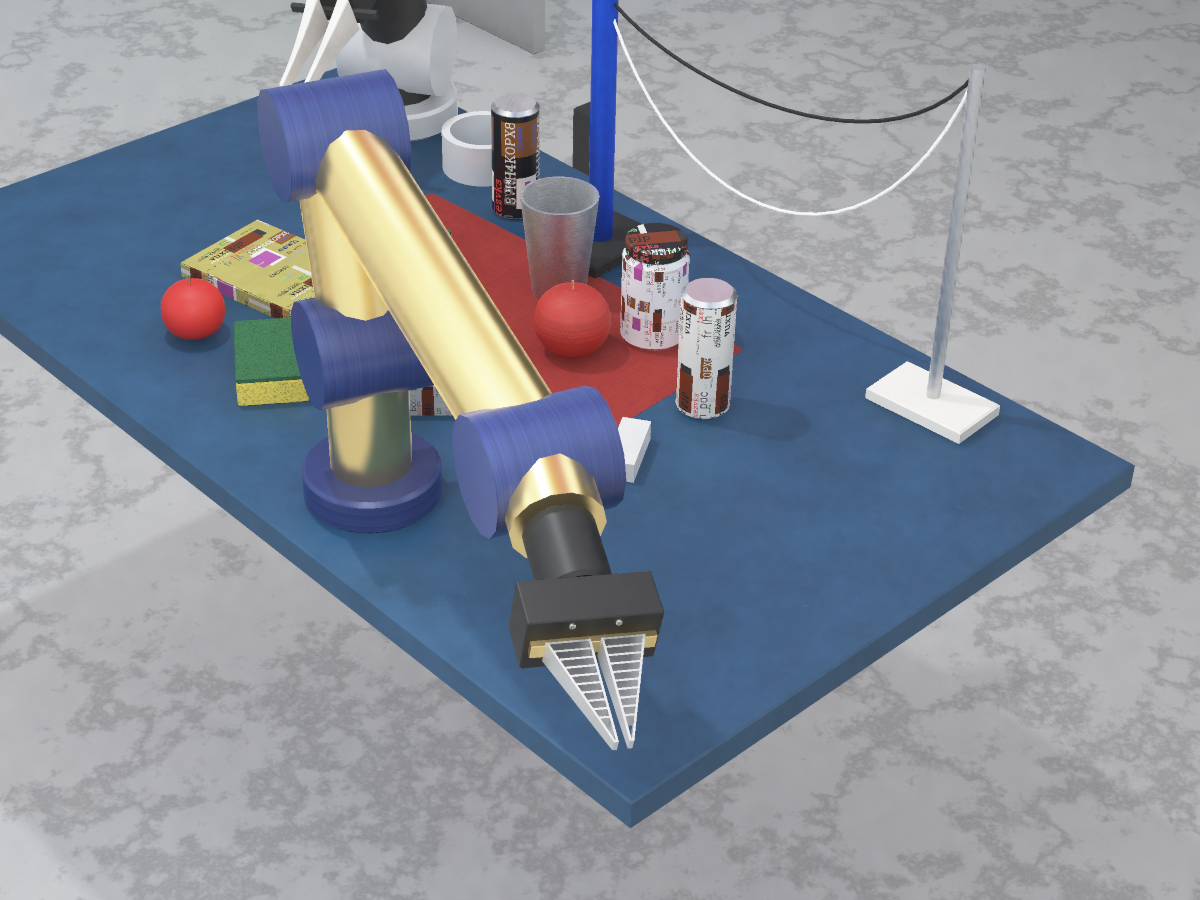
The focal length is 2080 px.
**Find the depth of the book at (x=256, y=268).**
roughly 7.2 feet

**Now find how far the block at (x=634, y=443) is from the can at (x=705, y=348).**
roughly 0.4 feet

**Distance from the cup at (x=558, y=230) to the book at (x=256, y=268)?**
roughly 1.1 feet

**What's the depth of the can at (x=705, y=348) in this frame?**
roughly 6.5 feet

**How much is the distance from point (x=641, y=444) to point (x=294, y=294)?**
roughly 1.4 feet

